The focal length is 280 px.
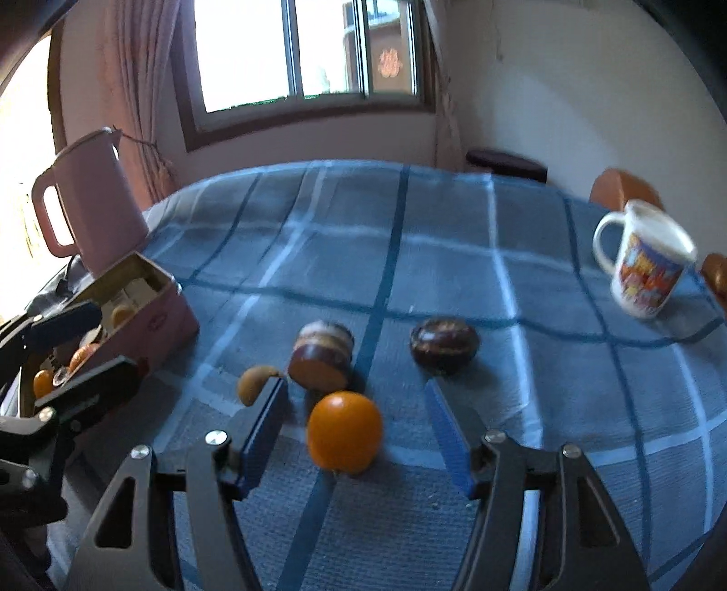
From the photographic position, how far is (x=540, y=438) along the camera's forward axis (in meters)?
0.112

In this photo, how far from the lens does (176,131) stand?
760mm

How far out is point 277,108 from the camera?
1069mm

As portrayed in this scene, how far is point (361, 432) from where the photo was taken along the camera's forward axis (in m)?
0.112

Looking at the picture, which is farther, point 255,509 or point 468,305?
point 468,305

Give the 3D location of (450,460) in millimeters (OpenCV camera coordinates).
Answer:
(31, 49, 79)

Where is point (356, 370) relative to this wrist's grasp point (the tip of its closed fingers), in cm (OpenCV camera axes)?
(0.0, 0.0, 4.0)

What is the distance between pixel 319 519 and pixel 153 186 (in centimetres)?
111.3

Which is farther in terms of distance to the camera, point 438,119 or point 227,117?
point 438,119

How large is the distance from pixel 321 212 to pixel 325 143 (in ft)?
4.278

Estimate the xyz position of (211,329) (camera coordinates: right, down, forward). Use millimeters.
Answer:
(-115, 15, 202)

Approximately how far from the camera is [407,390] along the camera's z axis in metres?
0.156

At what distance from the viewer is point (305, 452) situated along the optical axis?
0.428 ft

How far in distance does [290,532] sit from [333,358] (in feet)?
0.307

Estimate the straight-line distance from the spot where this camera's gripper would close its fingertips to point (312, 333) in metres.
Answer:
0.042

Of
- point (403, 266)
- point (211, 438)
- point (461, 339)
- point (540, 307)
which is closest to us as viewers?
point (211, 438)

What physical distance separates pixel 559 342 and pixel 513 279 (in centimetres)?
7.4

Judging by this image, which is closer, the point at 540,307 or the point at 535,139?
the point at 540,307

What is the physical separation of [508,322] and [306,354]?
0.143 meters

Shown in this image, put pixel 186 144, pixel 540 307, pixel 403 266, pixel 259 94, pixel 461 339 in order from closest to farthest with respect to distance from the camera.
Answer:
pixel 461 339 → pixel 540 307 → pixel 403 266 → pixel 186 144 → pixel 259 94

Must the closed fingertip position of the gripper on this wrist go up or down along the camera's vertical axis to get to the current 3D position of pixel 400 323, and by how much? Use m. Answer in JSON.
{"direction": "up", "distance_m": 0.028}

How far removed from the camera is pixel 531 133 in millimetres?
1548

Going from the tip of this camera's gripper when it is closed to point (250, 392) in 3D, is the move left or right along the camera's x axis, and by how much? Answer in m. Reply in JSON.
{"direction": "left", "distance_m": 0.058}

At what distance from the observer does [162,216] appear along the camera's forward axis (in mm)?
391

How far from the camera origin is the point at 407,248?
0.262 meters

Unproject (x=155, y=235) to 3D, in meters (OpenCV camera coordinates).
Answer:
(-0.340, -0.128, 0.371)

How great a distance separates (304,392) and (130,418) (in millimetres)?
134
